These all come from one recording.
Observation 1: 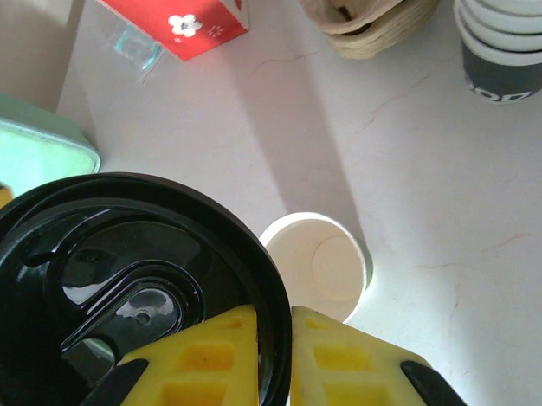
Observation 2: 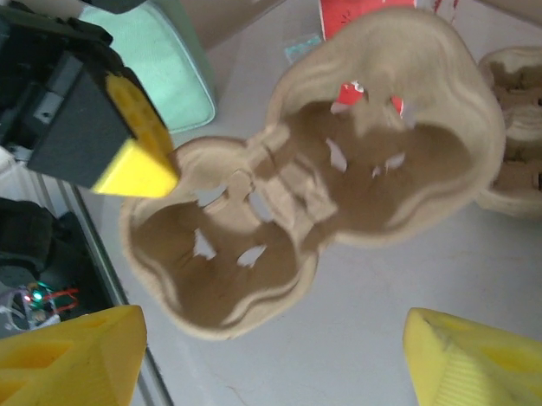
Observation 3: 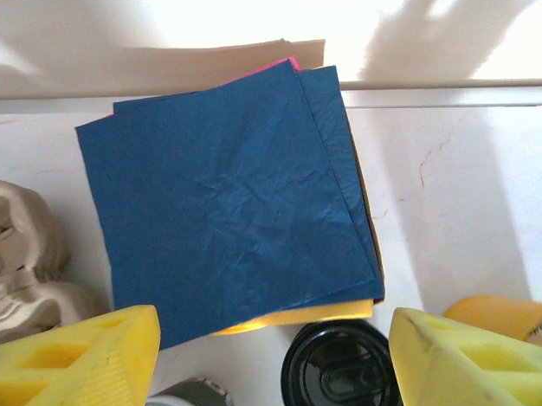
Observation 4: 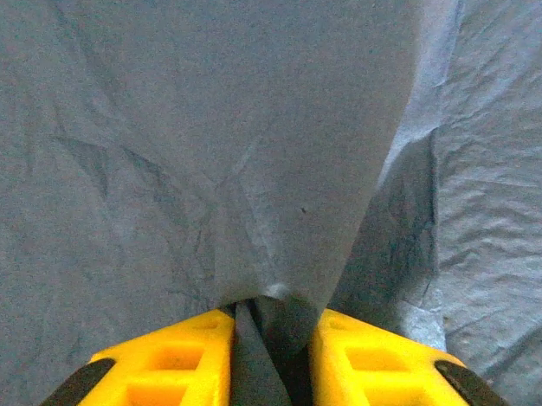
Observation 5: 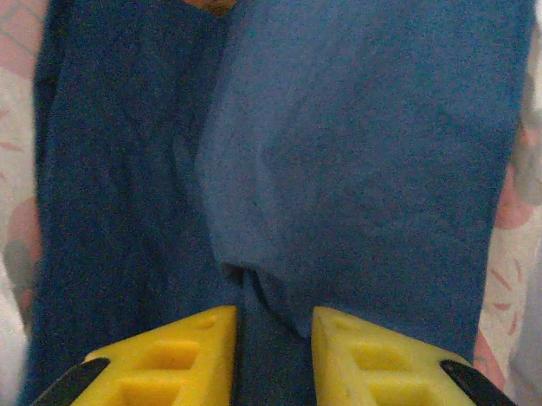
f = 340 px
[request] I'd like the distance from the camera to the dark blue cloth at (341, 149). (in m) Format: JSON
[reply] {"answer_m": 0.105}
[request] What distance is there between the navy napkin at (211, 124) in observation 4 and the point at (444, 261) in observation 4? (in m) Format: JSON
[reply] {"answer_m": 0.075}
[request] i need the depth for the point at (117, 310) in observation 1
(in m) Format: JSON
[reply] {"answer_m": 0.099}
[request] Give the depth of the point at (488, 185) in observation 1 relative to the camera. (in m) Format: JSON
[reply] {"answer_m": 0.293}
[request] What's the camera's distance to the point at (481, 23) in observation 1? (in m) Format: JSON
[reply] {"answer_m": 0.196}
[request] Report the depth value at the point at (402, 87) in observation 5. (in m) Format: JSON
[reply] {"answer_m": 0.109}
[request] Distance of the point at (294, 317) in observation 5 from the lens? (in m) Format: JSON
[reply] {"answer_m": 0.095}
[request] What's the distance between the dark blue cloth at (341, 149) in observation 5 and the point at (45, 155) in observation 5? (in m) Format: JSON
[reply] {"answer_m": 0.086}
